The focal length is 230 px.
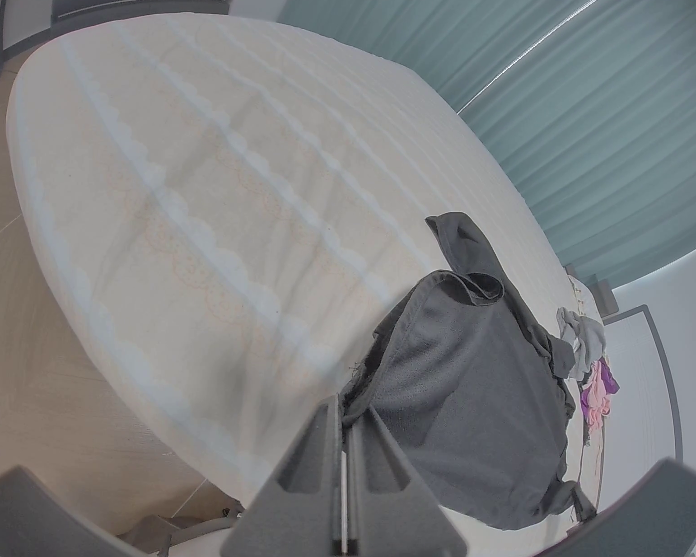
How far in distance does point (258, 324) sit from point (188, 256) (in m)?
0.057

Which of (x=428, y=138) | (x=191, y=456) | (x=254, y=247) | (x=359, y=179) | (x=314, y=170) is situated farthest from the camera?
(x=428, y=138)

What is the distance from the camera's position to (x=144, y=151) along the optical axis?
0.385 ft

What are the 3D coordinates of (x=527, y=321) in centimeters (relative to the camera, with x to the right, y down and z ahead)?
(28.9, 6.8, 31.8)

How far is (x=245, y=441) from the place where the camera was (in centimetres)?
10.1

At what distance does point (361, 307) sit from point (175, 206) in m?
0.143

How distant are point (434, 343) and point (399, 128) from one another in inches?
14.31

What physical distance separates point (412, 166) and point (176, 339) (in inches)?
13.62

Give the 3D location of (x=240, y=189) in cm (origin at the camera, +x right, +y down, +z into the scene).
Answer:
(-7.7, -6.4, 15.3)

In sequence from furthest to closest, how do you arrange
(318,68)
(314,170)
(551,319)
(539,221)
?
(539,221) > (551,319) > (318,68) > (314,170)

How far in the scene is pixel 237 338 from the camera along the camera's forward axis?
118mm

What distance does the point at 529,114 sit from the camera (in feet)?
3.257

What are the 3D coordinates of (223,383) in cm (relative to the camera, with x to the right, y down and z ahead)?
(-6.4, 5.5, 10.6)

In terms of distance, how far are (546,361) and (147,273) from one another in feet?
1.832

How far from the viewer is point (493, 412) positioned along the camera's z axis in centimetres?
20.5

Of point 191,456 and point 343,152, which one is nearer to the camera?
point 191,456

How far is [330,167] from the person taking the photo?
0.215m

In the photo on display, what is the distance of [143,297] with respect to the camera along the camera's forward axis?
0.098 m

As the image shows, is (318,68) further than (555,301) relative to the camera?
No

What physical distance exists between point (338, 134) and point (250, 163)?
13.0cm

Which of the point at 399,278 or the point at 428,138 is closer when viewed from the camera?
the point at 399,278

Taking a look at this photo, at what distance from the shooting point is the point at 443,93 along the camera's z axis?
119.0 cm

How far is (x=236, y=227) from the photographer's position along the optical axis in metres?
0.141
